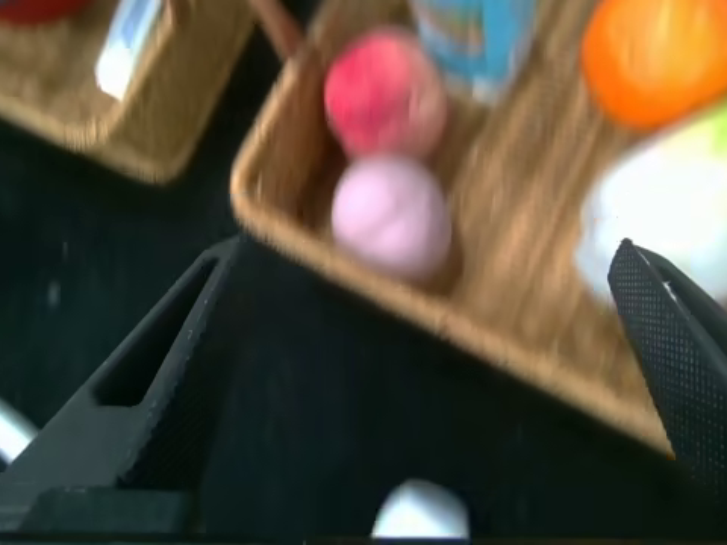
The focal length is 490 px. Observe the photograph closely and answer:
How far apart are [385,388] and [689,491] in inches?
6.76

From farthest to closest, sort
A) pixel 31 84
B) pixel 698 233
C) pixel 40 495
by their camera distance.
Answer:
pixel 31 84 > pixel 698 233 > pixel 40 495

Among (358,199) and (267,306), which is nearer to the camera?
(358,199)

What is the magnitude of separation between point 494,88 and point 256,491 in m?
0.28

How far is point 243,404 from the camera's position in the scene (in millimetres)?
313

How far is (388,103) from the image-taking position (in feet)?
0.80

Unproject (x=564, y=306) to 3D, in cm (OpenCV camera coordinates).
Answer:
(11.4, 1.9, 27.2)

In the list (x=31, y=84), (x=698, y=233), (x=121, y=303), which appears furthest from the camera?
(x=31, y=84)

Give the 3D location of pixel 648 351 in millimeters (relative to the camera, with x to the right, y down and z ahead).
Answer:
(63, 18, 104)

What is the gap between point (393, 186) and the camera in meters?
0.25

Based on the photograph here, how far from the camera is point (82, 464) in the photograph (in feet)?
0.23

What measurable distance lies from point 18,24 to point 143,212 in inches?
6.70

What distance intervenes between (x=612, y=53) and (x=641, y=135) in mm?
66

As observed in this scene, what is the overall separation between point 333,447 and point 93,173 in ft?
0.85

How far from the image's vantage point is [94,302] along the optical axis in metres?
0.35

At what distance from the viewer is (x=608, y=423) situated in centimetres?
25.9

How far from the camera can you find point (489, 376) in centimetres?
27.9

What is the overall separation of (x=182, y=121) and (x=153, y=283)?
0.11 meters

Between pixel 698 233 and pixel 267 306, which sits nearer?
pixel 698 233

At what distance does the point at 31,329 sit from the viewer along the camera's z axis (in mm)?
361

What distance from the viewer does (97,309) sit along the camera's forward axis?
1.148 ft

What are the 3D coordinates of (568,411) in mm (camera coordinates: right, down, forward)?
(115, 77, 265)
